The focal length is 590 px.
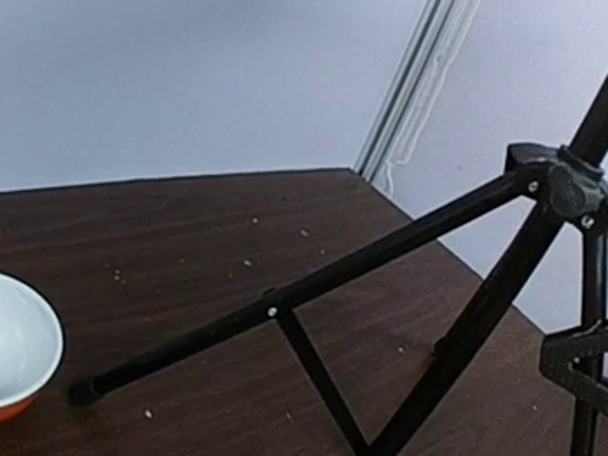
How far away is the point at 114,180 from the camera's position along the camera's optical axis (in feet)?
2.031

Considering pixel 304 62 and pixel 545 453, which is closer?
pixel 545 453

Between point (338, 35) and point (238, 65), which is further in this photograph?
point (338, 35)

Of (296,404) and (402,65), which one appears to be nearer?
(296,404)

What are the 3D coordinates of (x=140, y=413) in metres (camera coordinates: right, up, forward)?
(-0.111, -0.127, 0.377)

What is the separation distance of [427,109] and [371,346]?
0.449 m

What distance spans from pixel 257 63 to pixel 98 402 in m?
0.436

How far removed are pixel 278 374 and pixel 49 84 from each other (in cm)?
33.7

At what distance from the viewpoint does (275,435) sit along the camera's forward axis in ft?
1.333

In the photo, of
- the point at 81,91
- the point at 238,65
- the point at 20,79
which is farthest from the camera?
the point at 238,65

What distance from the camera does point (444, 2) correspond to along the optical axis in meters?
0.794

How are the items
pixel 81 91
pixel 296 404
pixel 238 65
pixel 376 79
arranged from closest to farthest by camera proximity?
pixel 296 404 < pixel 81 91 < pixel 238 65 < pixel 376 79

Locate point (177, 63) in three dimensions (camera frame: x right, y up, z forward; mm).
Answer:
(-131, 174, 592)

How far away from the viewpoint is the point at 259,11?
62.2cm

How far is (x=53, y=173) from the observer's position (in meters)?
0.562

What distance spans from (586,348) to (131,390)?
0.296m

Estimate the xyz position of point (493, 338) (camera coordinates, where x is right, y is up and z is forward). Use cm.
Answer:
(21.6, -12.2, 63.6)

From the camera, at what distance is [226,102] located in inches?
26.26

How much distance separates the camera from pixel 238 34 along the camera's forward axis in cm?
62.2

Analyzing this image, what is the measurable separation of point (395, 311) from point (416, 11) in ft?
1.454

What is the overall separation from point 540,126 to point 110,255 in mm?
567

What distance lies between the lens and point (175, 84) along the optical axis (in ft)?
1.984

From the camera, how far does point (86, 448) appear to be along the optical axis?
0.336 metres
